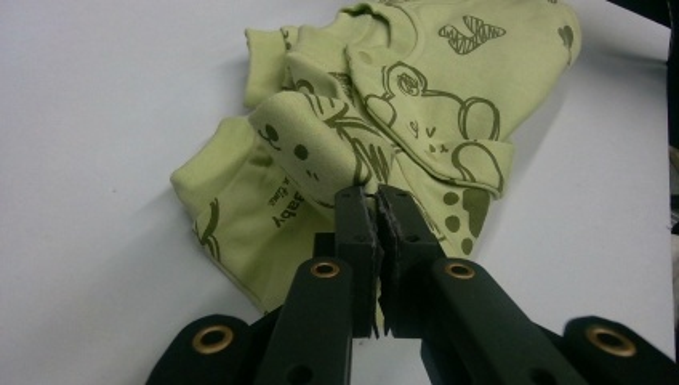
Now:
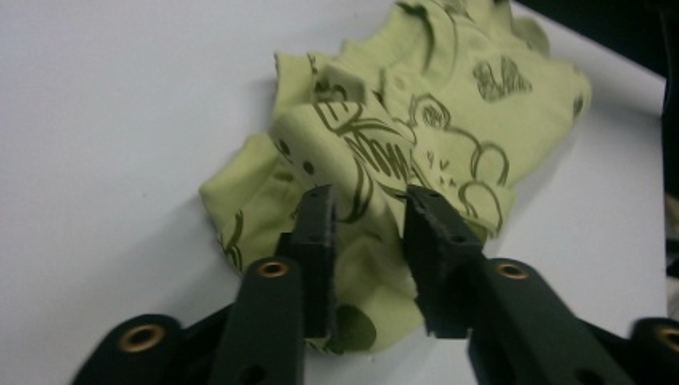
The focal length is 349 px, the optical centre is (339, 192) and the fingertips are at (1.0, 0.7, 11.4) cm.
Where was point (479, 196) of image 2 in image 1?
[474, 157]
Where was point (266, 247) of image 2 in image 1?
[244, 235]
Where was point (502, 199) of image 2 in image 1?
[499, 156]
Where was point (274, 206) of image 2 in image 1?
[252, 192]
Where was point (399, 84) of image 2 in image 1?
[366, 58]
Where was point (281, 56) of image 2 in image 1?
[252, 34]
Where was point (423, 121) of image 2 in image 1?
[399, 90]
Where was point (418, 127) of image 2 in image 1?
[395, 98]
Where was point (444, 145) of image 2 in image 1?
[426, 110]
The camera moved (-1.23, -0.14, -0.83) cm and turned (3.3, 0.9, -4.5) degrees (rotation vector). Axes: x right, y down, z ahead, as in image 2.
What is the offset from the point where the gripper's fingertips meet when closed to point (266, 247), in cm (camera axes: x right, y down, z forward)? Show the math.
Same point in image 1: (244, 235)
Lens distortion: small
Corrected for the turn = (244, 235) rotated by (-3.3, -0.9, 4.5) degrees = (233, 248)
Parallax in x = 233 - 266 = -33 px
Pixels from centre = 233 - 339 = -106 px
Depth = (focal length * move right - pixels from centre * move ahead) / parallax = (349 * (-1.23) - (-106) * (-0.83)) / (-33) = (-429.27 - 87.98) / (-33) = -517.25 / (-33) = 15.7 cm
Right of the camera = (x - centre x) * depth / focal length = (266 - 339) * 15.7 / 349 = -3.3 cm
Down from the camera = (y - centre y) * depth / focal length = (247 - 192) * 15.7 / 349 = 2.5 cm
Offset = (right, down, depth) - fingertips = (-3.3, 2.5, 15.7) - (1.0, 0.7, 11.4) = (-4.3, 1.8, 4.3) cm
Would closing now pinch that exact spot? no
